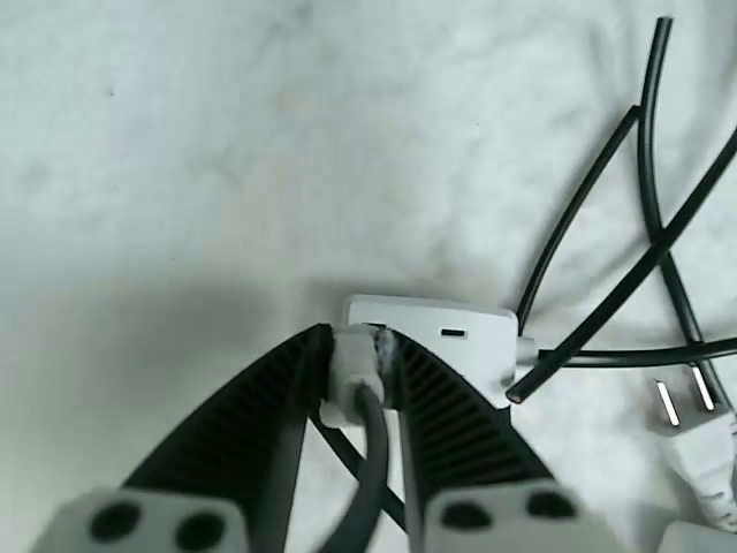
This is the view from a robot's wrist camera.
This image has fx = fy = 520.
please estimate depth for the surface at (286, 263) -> 0.161 meters.
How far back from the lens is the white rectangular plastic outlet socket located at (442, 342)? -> 0.149 meters.
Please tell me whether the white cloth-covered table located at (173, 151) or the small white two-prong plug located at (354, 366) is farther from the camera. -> The white cloth-covered table.
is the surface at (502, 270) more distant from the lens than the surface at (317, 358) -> Yep.
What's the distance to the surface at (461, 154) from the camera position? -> 0.166 meters.
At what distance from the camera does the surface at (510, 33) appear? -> 0.168 meters.
